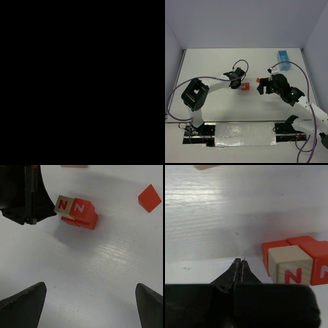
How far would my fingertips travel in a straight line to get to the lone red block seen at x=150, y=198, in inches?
That's about 9 inches.
